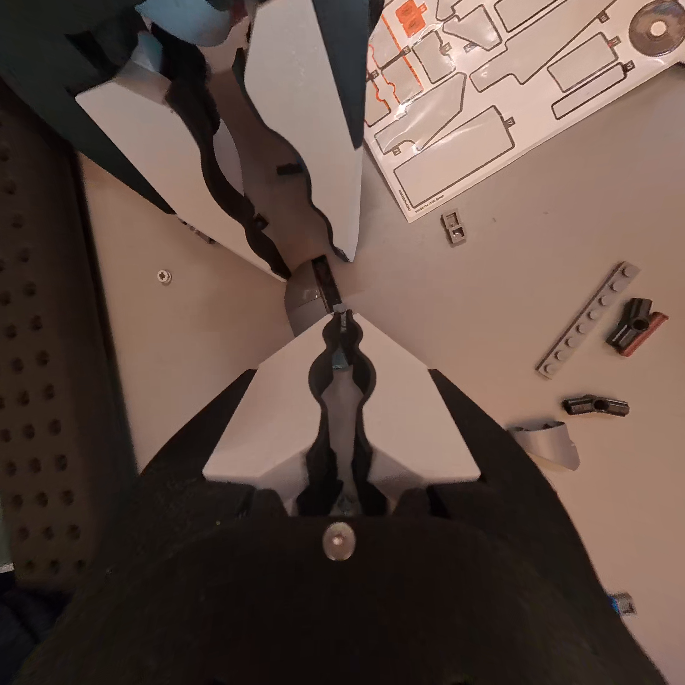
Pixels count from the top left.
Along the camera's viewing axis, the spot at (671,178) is 5.3 in out.
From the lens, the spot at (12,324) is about 7.3 in away.
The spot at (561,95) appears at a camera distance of 5.5 in.
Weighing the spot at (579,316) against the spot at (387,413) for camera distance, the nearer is the spot at (387,413).
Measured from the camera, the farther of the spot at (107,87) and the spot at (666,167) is the spot at (666,167).
